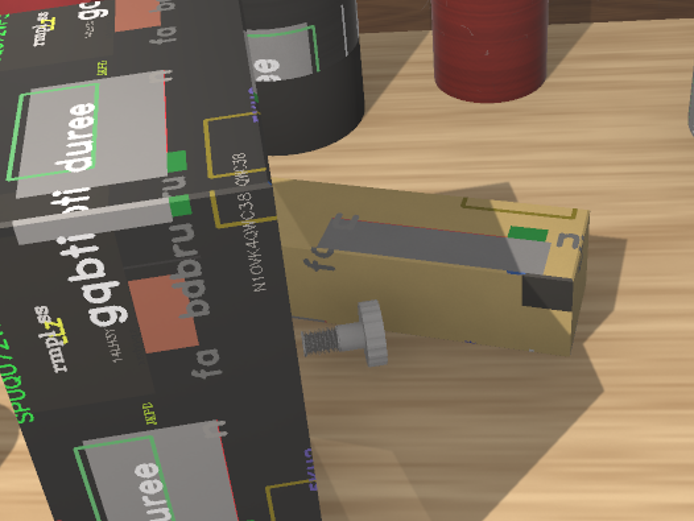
3D distance between the bolt seen at 354,337 and the box seen at 141,286 (centimetres): 19
3D distance between point 17,215 and point 339,381 (centimetres): 21
3D distance between point 459,340 and point 293,264 (centimetres): 7
3D distance between point 412,206 and point 326,476 (centimetres): 11
the bolt seen at 354,337 distance from viewpoint (centimetres): 42
